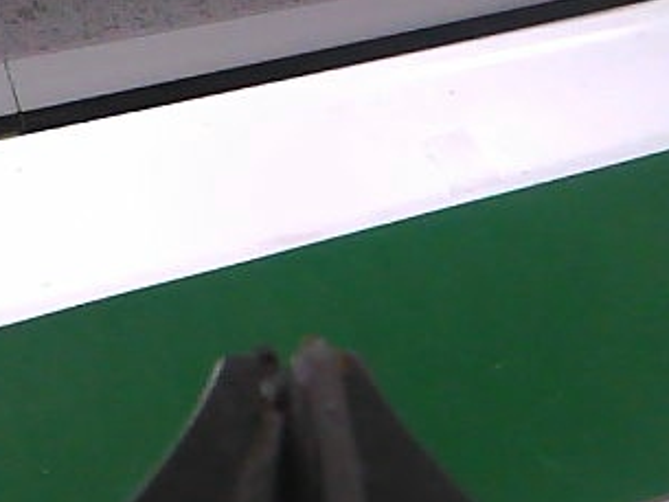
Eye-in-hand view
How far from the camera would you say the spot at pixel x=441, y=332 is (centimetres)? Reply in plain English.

The spot at pixel x=441, y=332 sits 41.6 centimetres from the camera.

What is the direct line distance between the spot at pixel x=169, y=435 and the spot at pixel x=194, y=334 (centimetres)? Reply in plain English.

The distance of the spot at pixel x=169, y=435 from the spot at pixel x=194, y=334 is about 4.4 centimetres.

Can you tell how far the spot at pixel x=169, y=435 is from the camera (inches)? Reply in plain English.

The distance between the lens and the spot at pixel x=169, y=435 is 15.3 inches.

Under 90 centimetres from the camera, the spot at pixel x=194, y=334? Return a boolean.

True

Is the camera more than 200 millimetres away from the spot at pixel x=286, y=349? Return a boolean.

True

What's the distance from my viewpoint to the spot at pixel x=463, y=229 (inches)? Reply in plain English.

Measured from the camera, the spot at pixel x=463, y=229 is 17.7 inches away.

